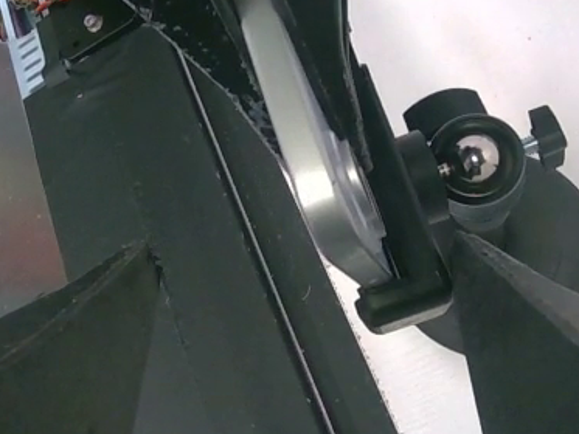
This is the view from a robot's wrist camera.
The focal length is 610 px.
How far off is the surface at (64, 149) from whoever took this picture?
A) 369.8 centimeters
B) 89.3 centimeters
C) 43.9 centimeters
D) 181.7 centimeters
C
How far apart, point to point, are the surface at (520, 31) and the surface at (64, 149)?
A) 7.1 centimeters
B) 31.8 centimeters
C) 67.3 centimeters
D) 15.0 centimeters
B
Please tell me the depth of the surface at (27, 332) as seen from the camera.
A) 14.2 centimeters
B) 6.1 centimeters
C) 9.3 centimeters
C
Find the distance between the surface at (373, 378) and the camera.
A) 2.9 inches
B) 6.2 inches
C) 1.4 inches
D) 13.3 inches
D
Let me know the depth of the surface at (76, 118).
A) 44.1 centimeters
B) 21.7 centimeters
A
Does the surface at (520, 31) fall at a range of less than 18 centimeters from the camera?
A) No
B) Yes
A
